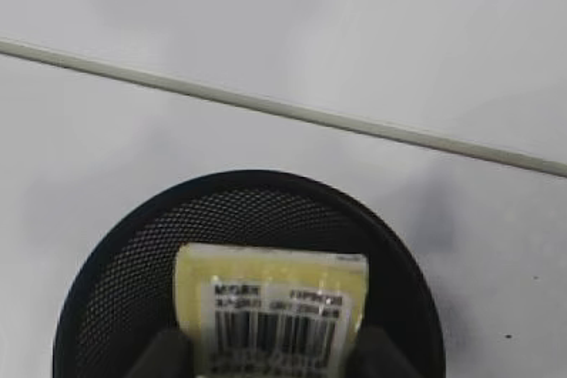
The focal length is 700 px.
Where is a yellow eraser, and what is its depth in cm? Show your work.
Location: (269, 307)
Edge pixels: (176, 312), (359, 326)
Size in the image = sqrt((359 - 176)^2 + (326 - 312)^2) = 184 px
True size: about 2.9 cm
Distance from the camera = focal length * true size / size in the image = 700 * 2.9 / 184 = 11.0 cm
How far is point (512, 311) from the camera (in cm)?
24.8
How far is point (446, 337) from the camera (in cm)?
24.8
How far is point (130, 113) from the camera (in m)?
0.281
